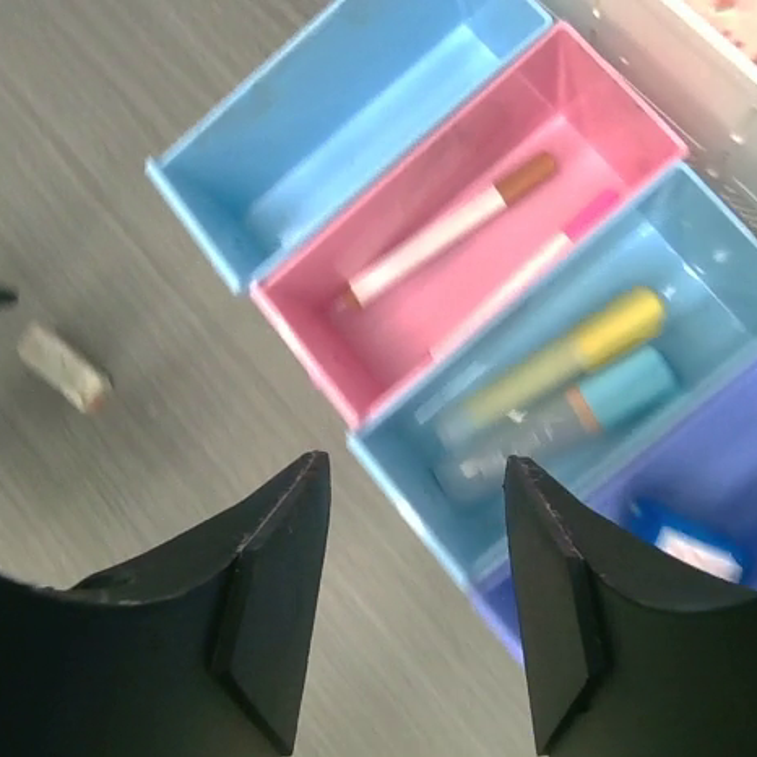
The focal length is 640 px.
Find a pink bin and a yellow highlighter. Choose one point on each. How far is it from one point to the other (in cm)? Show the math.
Pink bin: at (562, 104), depth ≈ 30.7 cm
Yellow highlighter: at (631, 320), depth ≈ 28.2 cm
Offset in the image plane ≈ 11.1 cm
Depth offset = 30.7 - 28.2 = 2.5 cm
Total distance = sqrt(offset in the image plane^2 + depth offset^2) = sqrt(11.1^2 + 2.5^2) = 11.4 cm
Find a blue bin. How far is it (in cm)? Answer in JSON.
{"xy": [350, 96], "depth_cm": 31.8}
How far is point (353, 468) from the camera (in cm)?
32.8
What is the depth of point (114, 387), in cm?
35.5
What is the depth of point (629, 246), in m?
0.307
